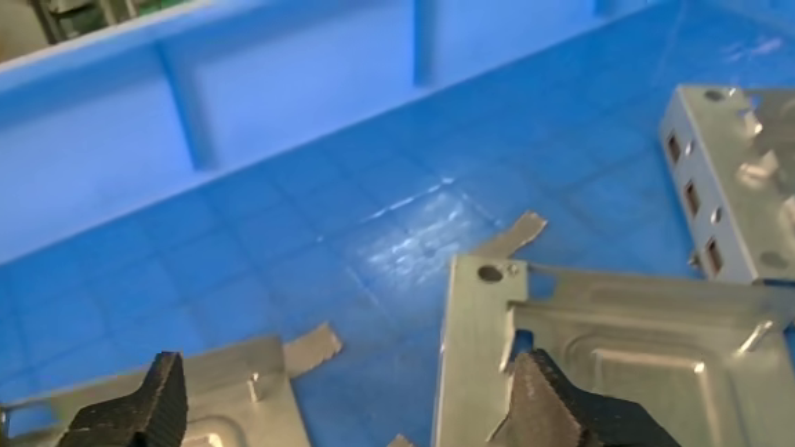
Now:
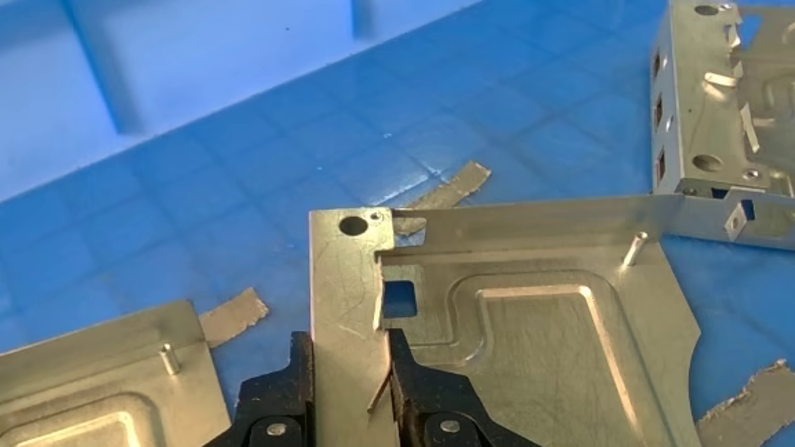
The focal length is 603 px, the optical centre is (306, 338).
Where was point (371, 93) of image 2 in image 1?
[430, 140]
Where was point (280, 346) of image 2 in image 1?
[355, 380]
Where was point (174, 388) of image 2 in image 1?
[258, 414]
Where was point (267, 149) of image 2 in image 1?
[333, 190]
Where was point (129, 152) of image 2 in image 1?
[205, 186]
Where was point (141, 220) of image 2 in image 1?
[218, 253]
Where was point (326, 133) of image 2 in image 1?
[388, 177]
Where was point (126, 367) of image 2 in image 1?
[213, 392]
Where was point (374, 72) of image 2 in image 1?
[432, 120]
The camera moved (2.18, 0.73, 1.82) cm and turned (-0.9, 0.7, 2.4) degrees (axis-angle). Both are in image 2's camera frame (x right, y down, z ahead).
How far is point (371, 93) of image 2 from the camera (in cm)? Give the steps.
In image 1: (430, 140)
Lens distortion: small
Corrected for the turn = (430, 140) rotated by (0.9, -0.7, -2.4) degrees = (414, 125)
Parallax in x = 414 - 371 = 43 px
Pixels from centre = 414 - 306 = 108 px
Depth = (focal length * move right - pixels from centre * move ahead) / parallax = (603 * 2.18 - 108 * 1.82) / 43 = (1314.54 - 196.56) / 43 = 1117.98 / 43 = 26.0 cm
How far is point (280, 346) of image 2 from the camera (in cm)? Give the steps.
In image 1: (355, 380)
Lens distortion: small
Corrected for the turn = (355, 380) rotated by (0.9, -0.7, -2.4) degrees = (349, 369)
Parallax in x = 349 - 280 = 69 px
Pixels from centre = 349 - 306 = 43 px
Depth = (focal length * move right - pixels from centre * move ahead) / parallax = (603 * 2.18 - 43 * 1.82) / 69 = (1314.54 - 78.26) / 69 = 1236.28 / 69 = 17.9 cm
